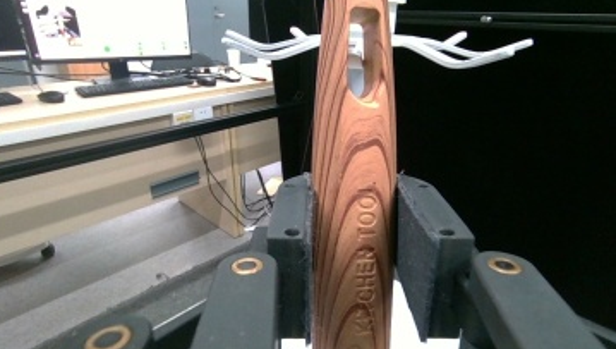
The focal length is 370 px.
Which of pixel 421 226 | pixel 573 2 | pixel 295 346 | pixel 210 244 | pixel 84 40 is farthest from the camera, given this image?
pixel 210 244

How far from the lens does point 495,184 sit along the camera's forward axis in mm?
1119

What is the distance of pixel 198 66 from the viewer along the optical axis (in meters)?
1.933

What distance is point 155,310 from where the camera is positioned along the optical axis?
1.411 m

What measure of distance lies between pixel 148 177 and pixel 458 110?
1.149 meters

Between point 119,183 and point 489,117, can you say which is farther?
point 119,183

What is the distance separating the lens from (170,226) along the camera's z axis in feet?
6.378

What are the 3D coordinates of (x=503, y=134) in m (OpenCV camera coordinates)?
(0.562, -0.113, 1.061)

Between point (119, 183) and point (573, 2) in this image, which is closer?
point (573, 2)

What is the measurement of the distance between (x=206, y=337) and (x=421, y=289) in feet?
0.162

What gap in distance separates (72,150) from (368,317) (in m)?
1.057

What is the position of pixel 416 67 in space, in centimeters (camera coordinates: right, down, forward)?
(34.1, -33.4, 117.7)

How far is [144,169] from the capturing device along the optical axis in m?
1.440

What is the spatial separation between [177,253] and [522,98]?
4.952 ft

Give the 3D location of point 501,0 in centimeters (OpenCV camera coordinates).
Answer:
(51.2, -45.8, 98.3)

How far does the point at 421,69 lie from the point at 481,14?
0.222m

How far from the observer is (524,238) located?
110.2 centimetres

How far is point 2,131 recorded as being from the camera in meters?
1.079

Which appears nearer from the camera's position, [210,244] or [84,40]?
[84,40]

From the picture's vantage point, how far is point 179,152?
1.522 m

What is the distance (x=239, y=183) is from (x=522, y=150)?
1191mm

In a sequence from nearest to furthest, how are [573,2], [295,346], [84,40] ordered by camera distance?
[295,346]
[573,2]
[84,40]

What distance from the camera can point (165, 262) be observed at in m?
1.671
